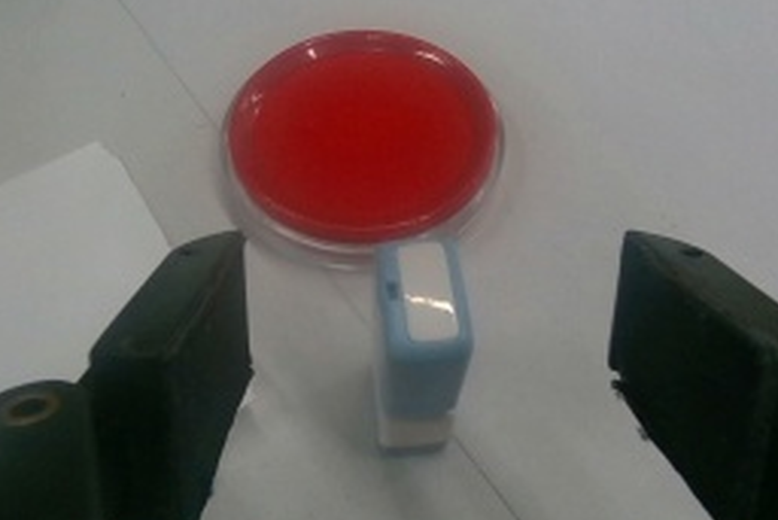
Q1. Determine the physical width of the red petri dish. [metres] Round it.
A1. 0.08

